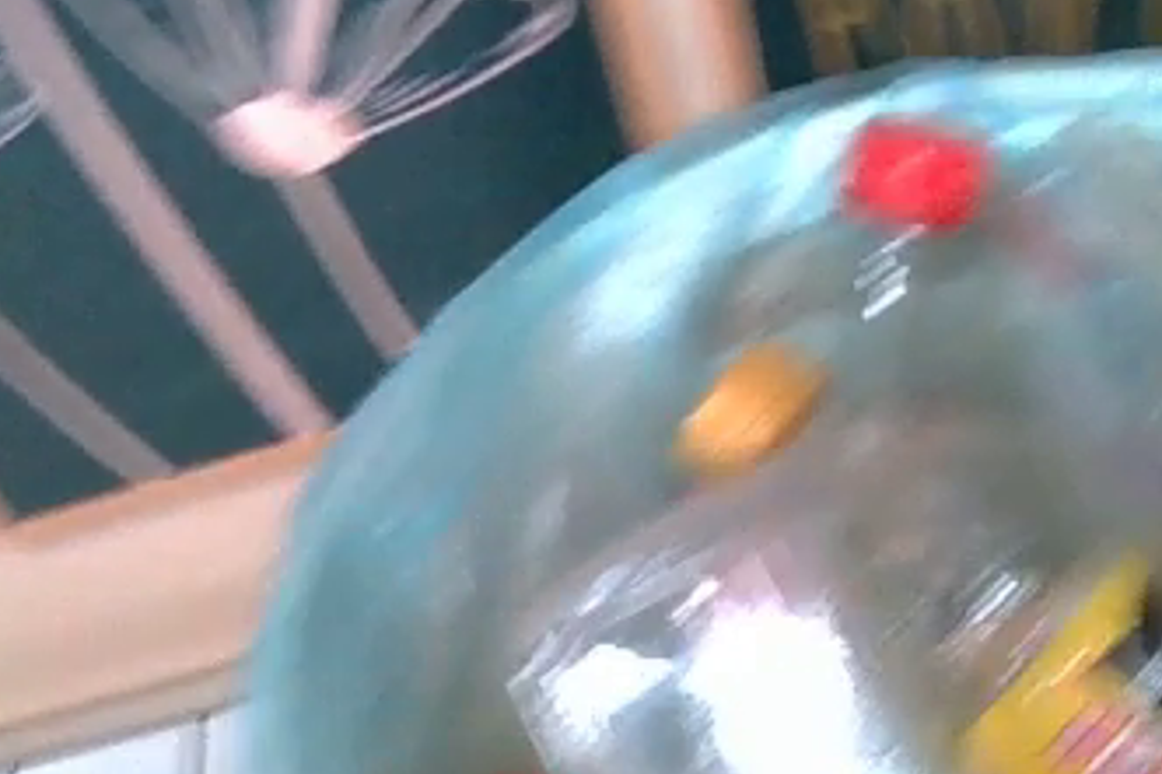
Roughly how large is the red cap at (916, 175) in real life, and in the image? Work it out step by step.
Real size ≈ 3.1 cm
Edge pixels: (845, 175), (988, 175)
Size in the image = 988 - 845 = 143 px
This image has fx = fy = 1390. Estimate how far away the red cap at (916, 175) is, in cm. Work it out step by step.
Distance = focal length · real size / size in the image = 1390 · 3.1 / 143 = 30.1 cm
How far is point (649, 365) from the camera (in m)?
0.32
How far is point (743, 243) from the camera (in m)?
0.32
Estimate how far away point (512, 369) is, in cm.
29.4
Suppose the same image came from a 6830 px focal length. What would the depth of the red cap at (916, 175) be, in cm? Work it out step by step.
Distance = focal length · real size / size in the image = 6830 · 3.1 / 143 = 148.1 cm
